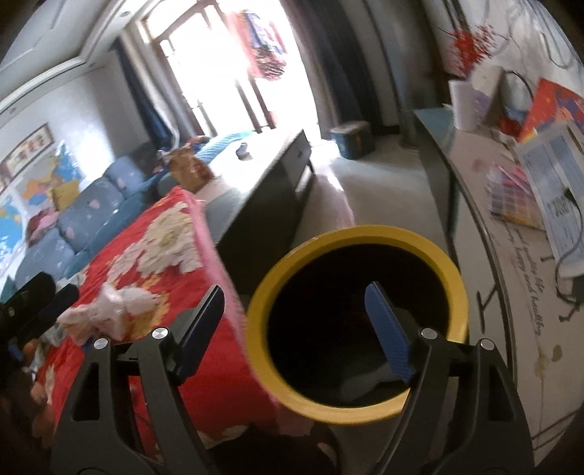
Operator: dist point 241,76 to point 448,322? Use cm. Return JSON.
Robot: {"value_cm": 269.0}
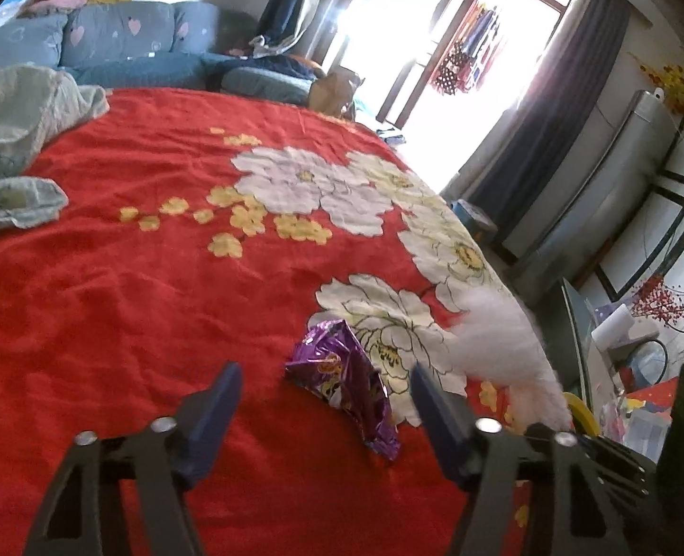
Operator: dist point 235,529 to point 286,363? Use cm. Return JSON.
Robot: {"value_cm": 7.8}
